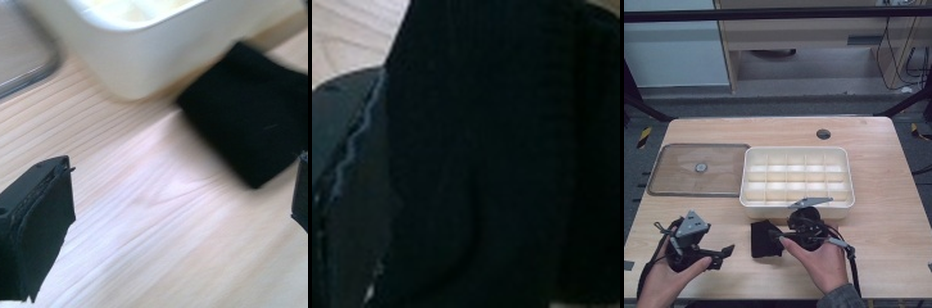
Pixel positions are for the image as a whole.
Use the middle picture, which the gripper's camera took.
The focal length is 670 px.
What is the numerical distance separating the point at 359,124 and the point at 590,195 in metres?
0.106

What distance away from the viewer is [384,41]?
0.739ft

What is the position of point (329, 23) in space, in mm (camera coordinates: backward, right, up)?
(-236, -48, 47)

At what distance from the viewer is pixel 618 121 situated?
7.09 inches

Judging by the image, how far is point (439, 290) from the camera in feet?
0.600

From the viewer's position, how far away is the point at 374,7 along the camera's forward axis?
0.758ft

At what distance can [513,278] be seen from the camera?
0.177 metres

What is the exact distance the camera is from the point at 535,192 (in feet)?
0.577

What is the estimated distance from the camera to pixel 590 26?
189 millimetres

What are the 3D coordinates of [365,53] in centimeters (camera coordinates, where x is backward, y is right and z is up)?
(-22.6, -3.4, 3.4)

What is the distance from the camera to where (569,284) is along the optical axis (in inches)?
6.99

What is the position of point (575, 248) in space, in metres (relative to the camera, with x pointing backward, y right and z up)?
(-0.178, 0.029, -0.024)

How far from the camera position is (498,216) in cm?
17.9
